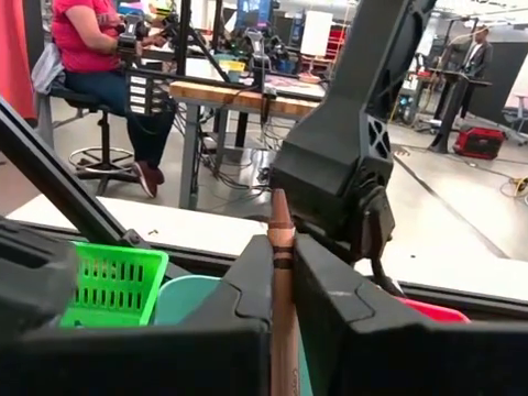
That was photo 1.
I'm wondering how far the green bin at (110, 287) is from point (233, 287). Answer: Just about 23.9 centimeters.
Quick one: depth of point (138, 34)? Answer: Point (138, 34) sits about 149.8 centimeters away.
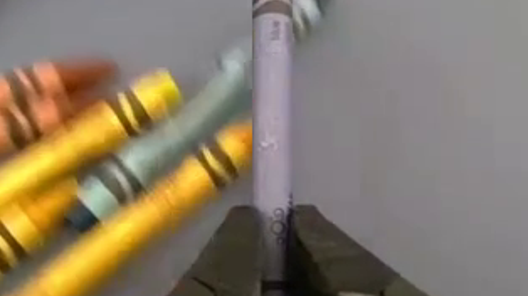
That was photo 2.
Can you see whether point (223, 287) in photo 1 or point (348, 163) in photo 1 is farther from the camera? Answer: Point (348, 163) in photo 1 is the farther one.
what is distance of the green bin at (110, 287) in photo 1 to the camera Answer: Around 27.5 centimeters.
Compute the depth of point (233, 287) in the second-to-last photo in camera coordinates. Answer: Depth: 7.1 centimeters.
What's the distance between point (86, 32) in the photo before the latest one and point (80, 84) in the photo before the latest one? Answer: Looks like 23.7 centimeters.
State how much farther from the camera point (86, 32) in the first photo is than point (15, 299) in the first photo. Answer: 136.8 centimeters, approximately.
